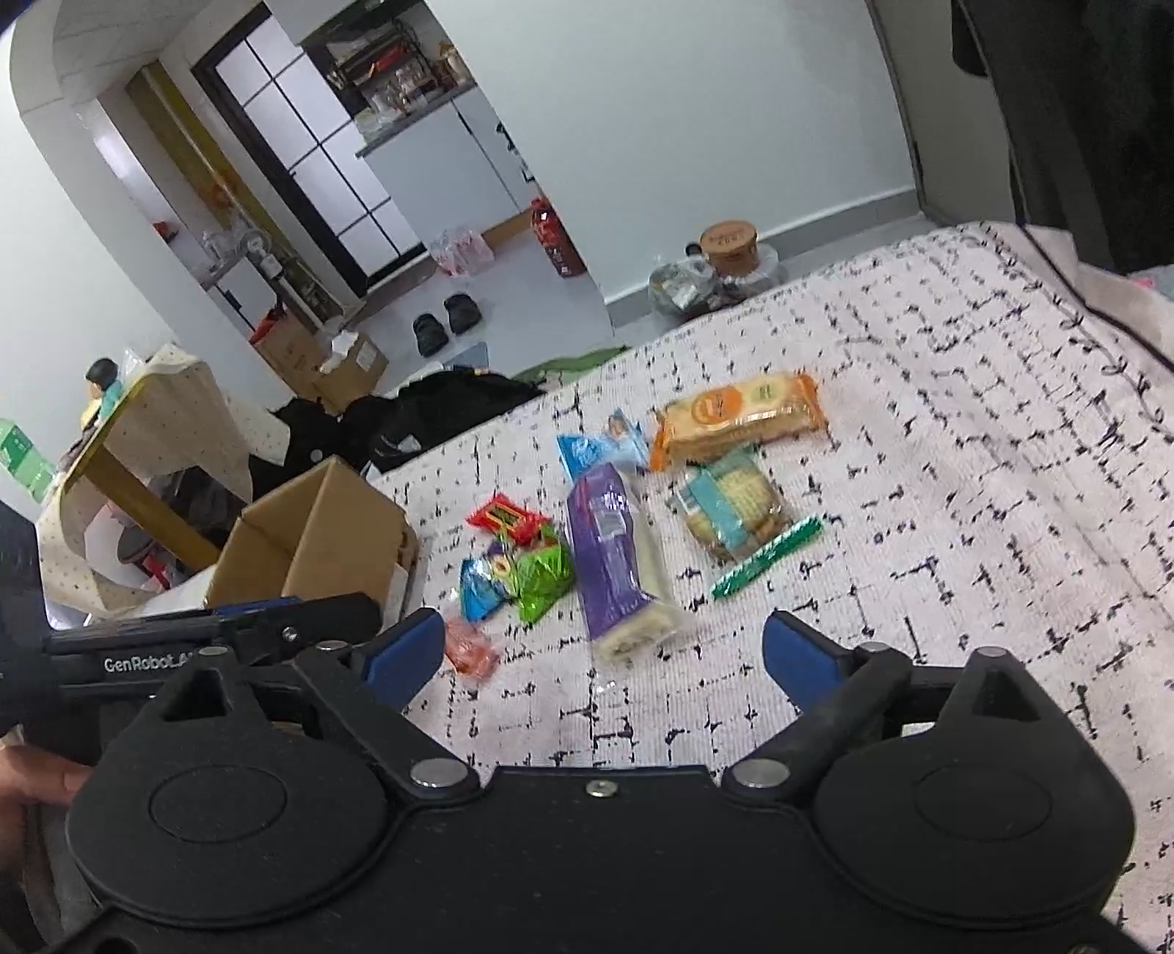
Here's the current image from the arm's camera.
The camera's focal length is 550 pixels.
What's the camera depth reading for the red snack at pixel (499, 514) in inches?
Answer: The camera is 15 inches from the red snack at pixel (499, 514).
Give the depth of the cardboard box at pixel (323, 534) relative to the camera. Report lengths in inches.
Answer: Roughly 13 inches.
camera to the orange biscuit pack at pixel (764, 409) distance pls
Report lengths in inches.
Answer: About 12 inches from the camera.
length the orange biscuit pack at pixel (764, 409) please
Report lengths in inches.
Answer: 4 inches end to end.
